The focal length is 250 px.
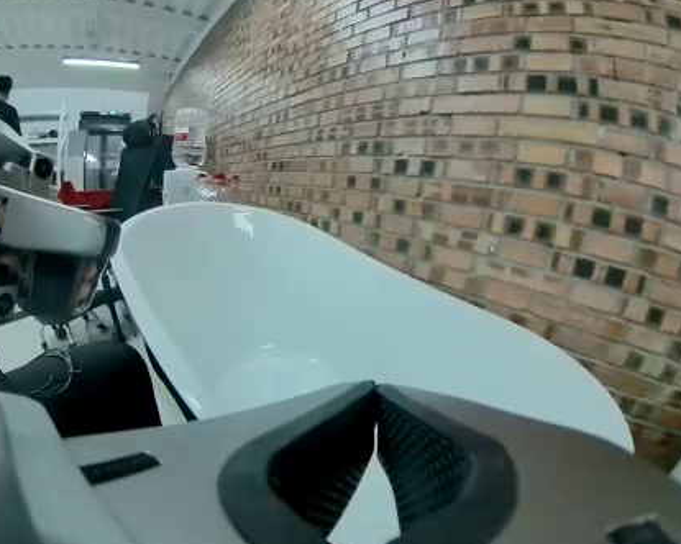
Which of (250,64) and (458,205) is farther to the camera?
(250,64)

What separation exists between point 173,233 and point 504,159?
986mm

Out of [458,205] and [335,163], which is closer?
[458,205]

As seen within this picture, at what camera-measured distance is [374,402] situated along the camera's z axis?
0.325 ft

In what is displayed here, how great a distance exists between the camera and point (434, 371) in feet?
2.007

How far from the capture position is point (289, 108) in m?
1.022

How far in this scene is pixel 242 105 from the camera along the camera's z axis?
1372mm

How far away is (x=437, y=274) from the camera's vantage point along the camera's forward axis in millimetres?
663

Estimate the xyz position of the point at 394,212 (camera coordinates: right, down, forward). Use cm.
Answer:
(16.3, -18.3, 72.8)

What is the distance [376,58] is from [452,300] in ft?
2.675

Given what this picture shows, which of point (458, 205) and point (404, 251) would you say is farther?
point (404, 251)

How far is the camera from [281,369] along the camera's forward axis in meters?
0.860

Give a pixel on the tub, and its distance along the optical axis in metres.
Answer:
(309, 323), 0.914 metres

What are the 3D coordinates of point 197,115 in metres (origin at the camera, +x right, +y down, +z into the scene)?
(-1.069, -1.116, 1.523)

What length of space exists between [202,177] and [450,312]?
4.499ft

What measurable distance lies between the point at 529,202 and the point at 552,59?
14.30 inches

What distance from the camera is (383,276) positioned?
741 mm

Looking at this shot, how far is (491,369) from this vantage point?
0.506 meters
